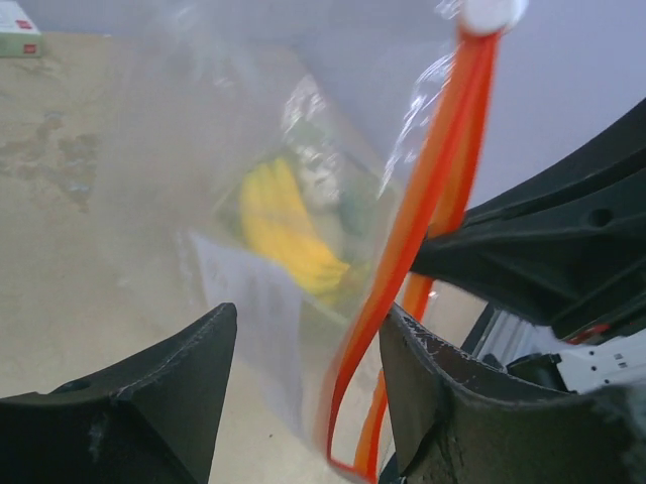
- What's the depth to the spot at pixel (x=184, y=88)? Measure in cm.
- about 60.3 cm
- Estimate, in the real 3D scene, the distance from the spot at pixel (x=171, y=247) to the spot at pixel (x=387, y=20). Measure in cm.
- about 62.5 cm
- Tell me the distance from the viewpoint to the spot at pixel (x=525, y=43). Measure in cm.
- about 65.1 cm
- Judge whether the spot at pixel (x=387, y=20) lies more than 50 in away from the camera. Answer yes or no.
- no
